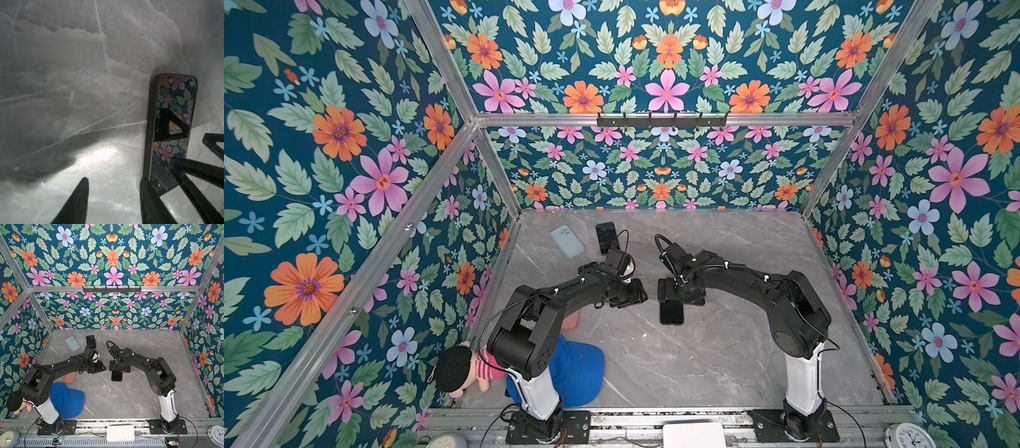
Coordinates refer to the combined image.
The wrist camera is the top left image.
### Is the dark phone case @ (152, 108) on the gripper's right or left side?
Right, as far as I can tell.

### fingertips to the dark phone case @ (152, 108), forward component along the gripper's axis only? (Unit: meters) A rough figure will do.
0.07 meters ahead.

